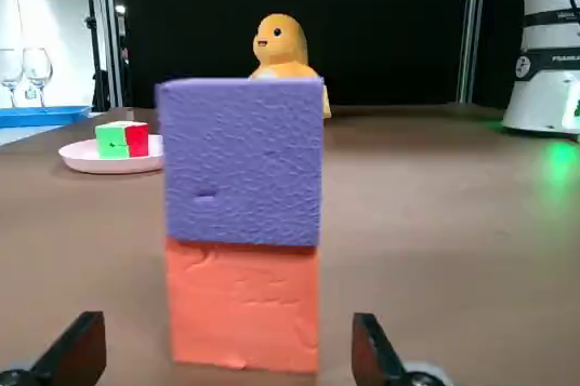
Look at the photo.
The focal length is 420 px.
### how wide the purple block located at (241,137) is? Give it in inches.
2.3 inches.

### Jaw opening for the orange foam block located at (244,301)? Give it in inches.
2.4 inches.

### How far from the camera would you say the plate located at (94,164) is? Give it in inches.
20.4 inches.

